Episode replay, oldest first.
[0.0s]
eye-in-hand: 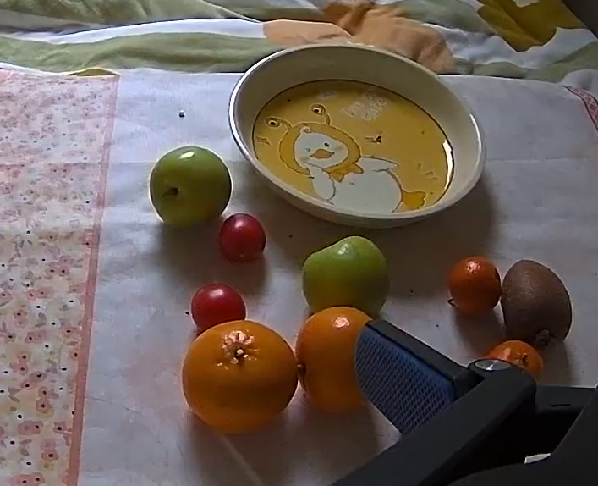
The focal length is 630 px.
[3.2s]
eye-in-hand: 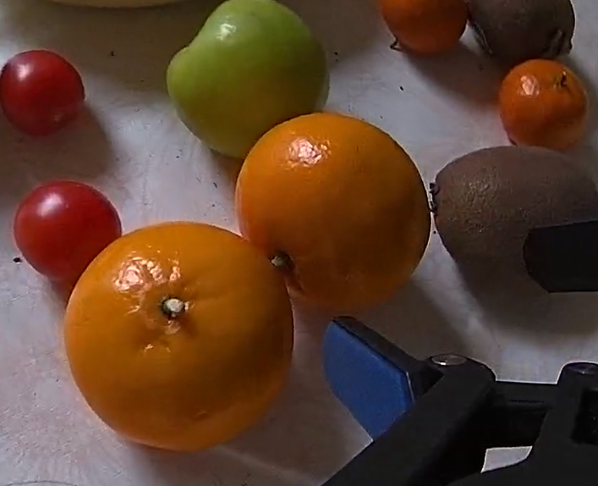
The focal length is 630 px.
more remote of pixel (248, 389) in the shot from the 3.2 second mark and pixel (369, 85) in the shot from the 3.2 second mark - pixel (369, 85) in the shot from the 3.2 second mark
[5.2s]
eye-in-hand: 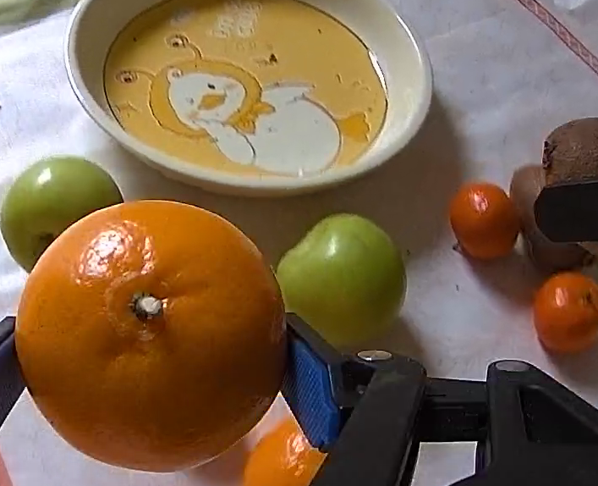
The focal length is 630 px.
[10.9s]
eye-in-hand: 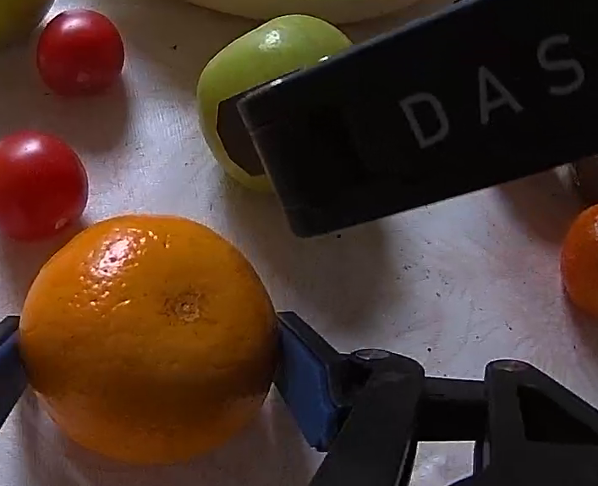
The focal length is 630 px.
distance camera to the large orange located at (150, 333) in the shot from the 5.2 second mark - 0.11 m
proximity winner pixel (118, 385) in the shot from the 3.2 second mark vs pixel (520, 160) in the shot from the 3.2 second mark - pixel (118, 385) in the shot from the 3.2 second mark
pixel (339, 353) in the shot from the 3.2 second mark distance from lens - 0.14 m
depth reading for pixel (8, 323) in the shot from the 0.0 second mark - 0.36 m
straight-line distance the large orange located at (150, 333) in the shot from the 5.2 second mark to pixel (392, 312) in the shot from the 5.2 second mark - 0.16 m
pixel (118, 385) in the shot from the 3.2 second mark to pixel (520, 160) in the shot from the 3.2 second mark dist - 0.14 m
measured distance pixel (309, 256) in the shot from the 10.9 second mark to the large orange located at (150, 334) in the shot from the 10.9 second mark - 0.08 m
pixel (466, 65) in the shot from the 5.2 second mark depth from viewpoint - 0.40 m
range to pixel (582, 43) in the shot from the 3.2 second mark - 0.28 m
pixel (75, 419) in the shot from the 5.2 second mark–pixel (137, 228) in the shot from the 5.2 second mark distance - 0.04 m
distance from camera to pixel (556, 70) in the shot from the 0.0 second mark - 0.88 m
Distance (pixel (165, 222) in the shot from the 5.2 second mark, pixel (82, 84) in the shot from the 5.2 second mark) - 0.19 m
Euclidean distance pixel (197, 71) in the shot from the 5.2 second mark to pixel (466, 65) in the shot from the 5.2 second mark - 0.18 m
